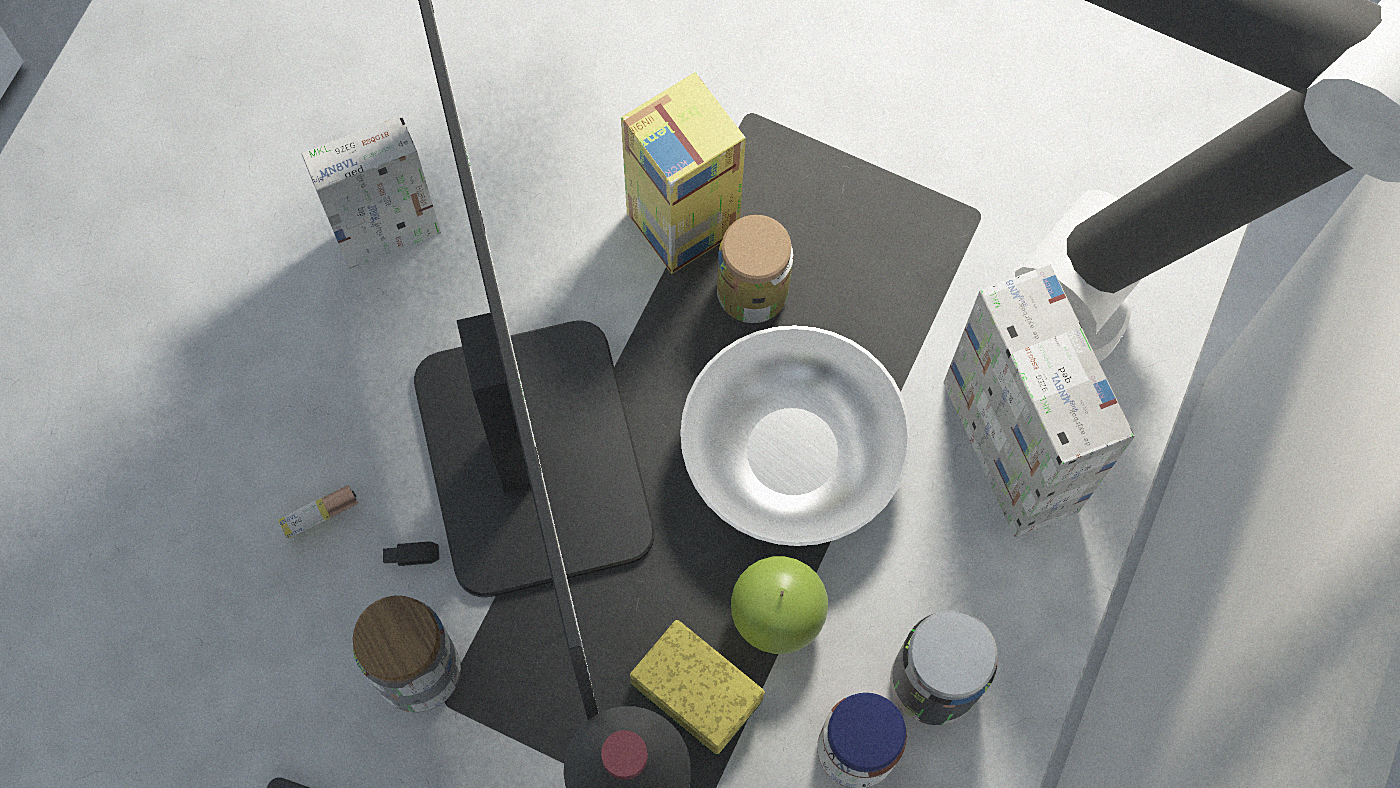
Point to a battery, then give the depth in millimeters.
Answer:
(318, 511), 1639 millimeters

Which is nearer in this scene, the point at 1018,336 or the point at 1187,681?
the point at 1018,336

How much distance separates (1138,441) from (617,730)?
59.0cm

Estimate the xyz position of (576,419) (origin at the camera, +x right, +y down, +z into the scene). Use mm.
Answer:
(-105, 22, 1675)

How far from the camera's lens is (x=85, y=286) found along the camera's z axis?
1720mm

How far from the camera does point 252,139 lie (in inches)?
69.53

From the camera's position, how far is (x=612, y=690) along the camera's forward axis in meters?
1.61

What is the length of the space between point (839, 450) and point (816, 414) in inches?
1.47

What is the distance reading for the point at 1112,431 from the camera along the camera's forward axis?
4.785 feet

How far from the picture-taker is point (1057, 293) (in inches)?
58.77

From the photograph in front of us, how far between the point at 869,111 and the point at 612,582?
49.1cm

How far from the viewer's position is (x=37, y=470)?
1666 millimetres

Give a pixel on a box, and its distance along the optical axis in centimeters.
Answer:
[682, 171], 155.2 centimeters

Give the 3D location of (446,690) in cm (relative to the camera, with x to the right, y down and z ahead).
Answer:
(-20.3, 23.8, 157.7)

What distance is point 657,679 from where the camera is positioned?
5.164 feet

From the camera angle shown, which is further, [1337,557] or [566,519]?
[566,519]

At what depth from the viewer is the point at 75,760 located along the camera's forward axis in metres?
1.59

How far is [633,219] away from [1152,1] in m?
0.65

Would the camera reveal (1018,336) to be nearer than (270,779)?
Yes
